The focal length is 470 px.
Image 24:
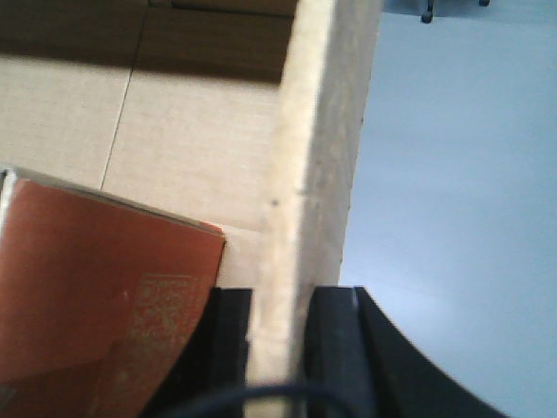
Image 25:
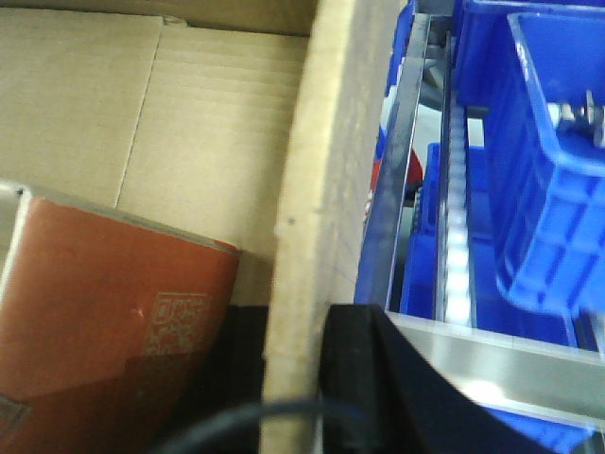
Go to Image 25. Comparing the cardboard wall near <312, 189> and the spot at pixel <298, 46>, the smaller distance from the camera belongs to the cardboard wall near <312, 189>.
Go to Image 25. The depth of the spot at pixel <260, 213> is 26.9 centimetres.
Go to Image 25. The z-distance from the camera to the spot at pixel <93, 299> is 11.0 centimetres.
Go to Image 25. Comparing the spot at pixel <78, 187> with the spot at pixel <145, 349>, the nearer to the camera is the spot at pixel <145, 349>.
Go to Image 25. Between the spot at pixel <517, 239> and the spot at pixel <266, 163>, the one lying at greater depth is the spot at pixel <517, 239>.
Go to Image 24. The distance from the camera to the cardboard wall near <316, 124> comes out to 9.9 centimetres.
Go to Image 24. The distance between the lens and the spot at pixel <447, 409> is 6.8 centimetres.
